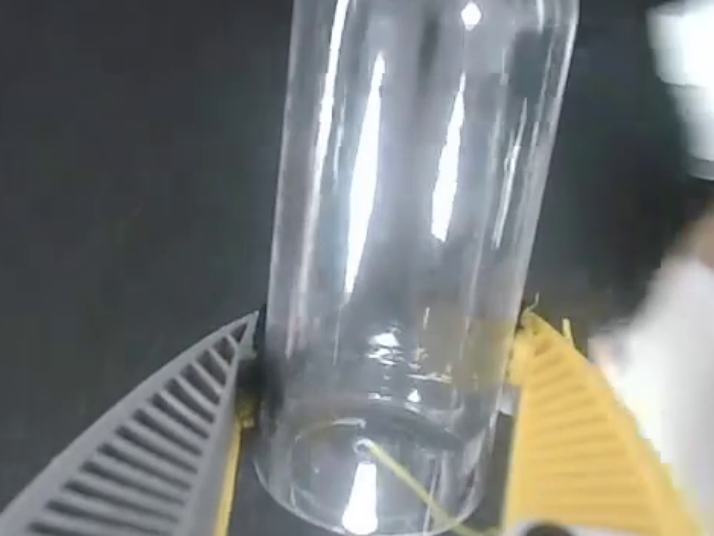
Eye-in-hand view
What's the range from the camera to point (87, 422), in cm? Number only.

26.3

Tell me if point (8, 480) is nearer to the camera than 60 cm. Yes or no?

yes

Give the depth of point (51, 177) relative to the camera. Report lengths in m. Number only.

0.221

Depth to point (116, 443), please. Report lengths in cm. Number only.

11.4

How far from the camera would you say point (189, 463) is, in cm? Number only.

11.5

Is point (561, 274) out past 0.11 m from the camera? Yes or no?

yes

